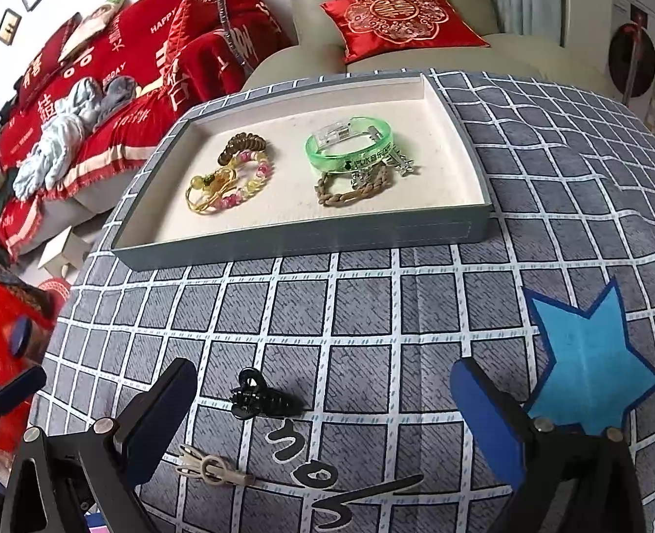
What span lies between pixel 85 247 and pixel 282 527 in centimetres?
170.6

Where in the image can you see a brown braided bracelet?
[355, 185]

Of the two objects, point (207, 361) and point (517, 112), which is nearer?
point (207, 361)

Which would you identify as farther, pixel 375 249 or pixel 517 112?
pixel 517 112

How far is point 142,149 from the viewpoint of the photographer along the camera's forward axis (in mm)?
865

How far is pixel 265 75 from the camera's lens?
0.613 metres

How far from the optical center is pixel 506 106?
264 millimetres

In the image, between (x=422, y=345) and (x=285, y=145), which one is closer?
(x=422, y=345)

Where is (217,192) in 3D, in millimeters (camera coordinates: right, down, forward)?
(-93, -64, 240)

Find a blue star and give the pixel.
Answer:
(584, 367)

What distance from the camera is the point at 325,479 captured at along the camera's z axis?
0.124 metres

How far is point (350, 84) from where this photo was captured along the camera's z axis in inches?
11.26

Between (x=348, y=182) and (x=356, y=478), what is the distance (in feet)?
0.659

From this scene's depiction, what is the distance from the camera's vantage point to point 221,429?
0.148 metres

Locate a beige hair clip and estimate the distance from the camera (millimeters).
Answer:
(213,469), 132 millimeters

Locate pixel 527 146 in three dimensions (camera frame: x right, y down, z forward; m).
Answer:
(0.188, -0.114, 0.221)

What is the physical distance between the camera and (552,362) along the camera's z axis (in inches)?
5.01

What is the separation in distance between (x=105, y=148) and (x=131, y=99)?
15.70 inches

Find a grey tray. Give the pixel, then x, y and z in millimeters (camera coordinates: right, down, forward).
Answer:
(301, 240), at (-16, -17, 188)

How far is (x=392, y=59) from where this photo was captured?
605 millimetres

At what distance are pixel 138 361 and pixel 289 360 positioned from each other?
0.404 ft

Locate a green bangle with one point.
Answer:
(350, 144)
